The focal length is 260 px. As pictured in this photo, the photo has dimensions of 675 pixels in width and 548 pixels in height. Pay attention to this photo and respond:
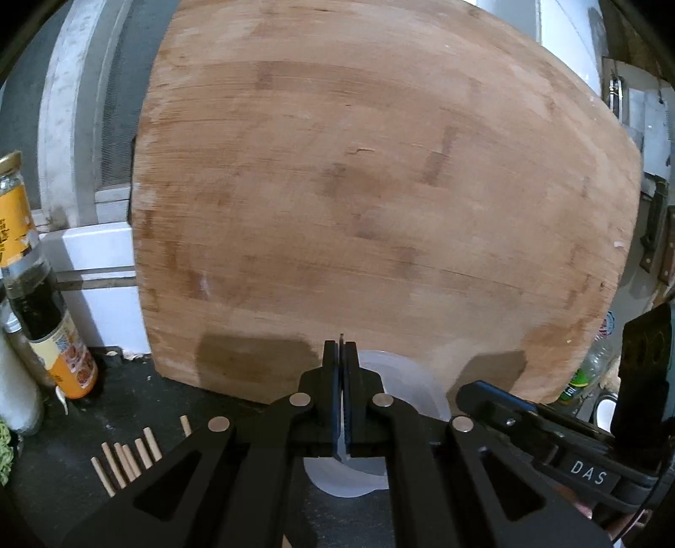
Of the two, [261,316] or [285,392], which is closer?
[261,316]

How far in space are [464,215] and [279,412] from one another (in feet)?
0.517

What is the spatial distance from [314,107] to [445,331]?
0.185 meters

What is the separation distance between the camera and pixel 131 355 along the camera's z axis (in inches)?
8.60

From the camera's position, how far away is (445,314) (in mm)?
184

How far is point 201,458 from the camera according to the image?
0.163 feet

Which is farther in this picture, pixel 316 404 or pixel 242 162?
pixel 242 162

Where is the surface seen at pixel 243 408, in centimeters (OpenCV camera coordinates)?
(-8.8, 12.2, 21.7)

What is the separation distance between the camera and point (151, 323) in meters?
0.189

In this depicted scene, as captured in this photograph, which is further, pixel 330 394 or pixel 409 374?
pixel 409 374

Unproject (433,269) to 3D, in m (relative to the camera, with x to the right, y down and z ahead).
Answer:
(0.068, -0.008, 0.170)

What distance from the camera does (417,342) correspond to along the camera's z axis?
19.3 centimetres

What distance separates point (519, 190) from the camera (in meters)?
0.146

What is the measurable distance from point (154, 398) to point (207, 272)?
0.154 metres

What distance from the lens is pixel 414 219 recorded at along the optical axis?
157mm

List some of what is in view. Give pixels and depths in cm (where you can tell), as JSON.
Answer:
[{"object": "cup", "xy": [405, 379], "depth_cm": 17.0}, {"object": "dark counter", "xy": [63, 447]}, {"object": "thin dark utensil", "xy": [341, 337]}, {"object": "green-labelled bottle", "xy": [582, 371]}, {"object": "large wooden cutting board", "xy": [379, 189], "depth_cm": 15.0}, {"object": "white roll", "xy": [17, 392]}]

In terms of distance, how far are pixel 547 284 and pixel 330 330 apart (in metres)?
0.196

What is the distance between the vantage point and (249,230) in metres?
0.160
